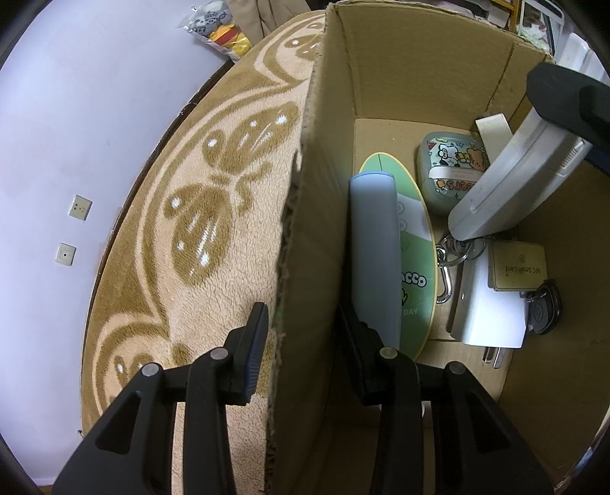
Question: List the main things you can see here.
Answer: cardboard box, cartoon case, green oval item, keys, patterned blanket, wall sockets

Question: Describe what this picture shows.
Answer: A black gripper straddles the side of an open cardboard box holding small items such as a cartoon case and a key ring, next to a tan and brown patterned blanket.

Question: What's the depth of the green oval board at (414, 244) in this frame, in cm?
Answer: 13.4

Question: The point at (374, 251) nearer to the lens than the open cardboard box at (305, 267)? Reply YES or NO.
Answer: NO.

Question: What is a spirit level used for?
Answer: It is used to check whether a surface is perfectly horizontal or vertical.

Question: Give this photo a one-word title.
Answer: Clutter

